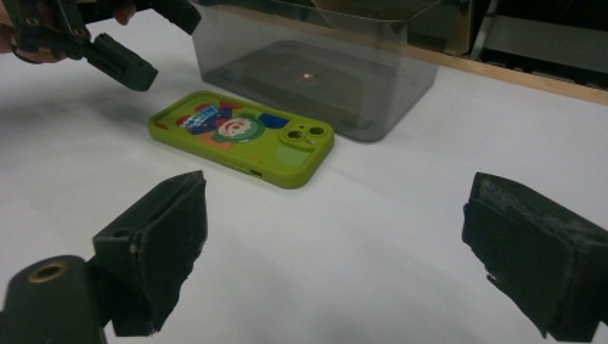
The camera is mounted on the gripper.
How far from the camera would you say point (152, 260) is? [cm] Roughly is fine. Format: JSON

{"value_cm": 6}

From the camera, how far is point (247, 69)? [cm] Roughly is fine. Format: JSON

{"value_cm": 30}

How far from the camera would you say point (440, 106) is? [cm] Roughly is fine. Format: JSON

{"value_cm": 31}

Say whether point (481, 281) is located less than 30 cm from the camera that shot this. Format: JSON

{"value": true}

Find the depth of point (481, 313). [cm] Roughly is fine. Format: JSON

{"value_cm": 16}

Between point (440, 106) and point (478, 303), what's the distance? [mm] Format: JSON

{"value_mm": 207}

